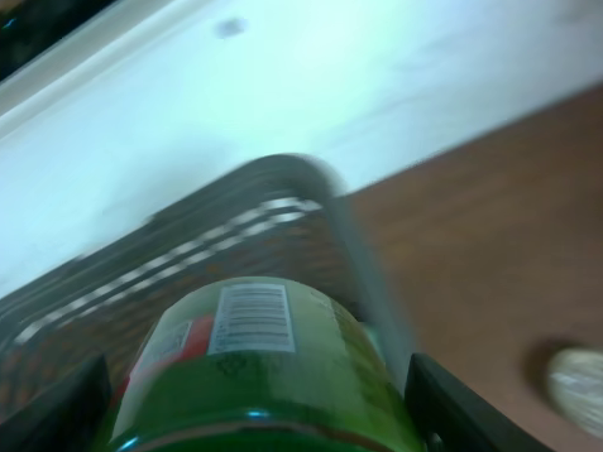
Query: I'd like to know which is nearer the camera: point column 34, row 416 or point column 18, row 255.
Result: point column 34, row 416
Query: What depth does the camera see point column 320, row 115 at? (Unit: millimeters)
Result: around 525 mm
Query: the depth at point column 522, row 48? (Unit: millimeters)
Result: around 531 mm
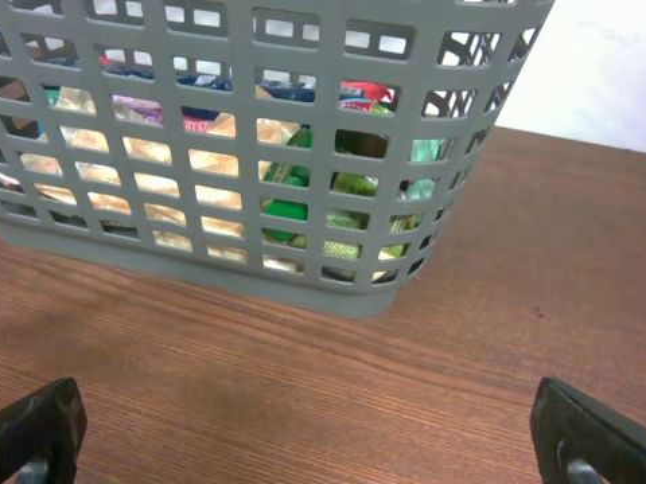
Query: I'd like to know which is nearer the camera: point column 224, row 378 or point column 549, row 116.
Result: point column 224, row 378
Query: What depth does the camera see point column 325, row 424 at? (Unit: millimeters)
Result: around 247 mm
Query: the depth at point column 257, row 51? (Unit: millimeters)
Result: around 173 mm
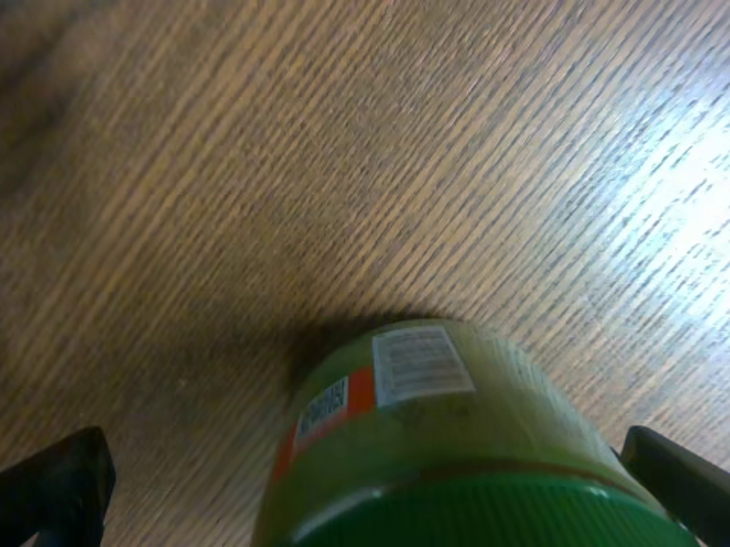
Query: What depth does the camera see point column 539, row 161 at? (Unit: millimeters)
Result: around 110 mm
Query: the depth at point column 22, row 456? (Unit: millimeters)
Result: around 123 mm
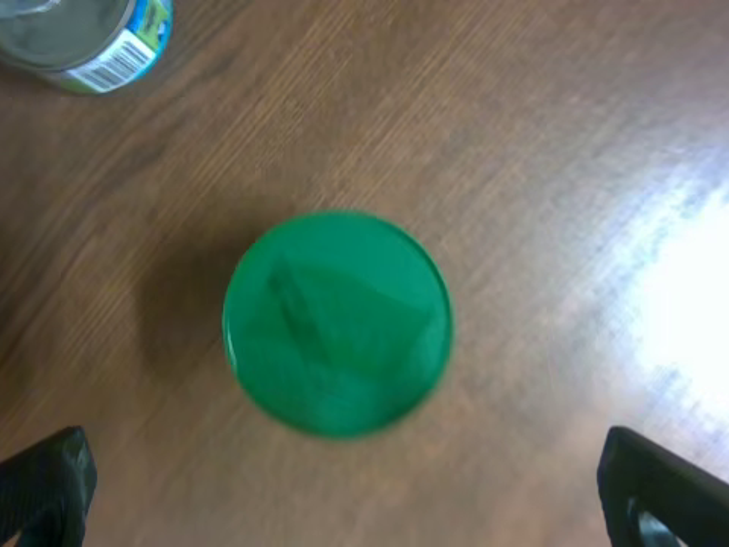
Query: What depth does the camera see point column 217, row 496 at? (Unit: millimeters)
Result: around 226 mm
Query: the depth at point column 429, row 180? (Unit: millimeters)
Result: around 219 mm
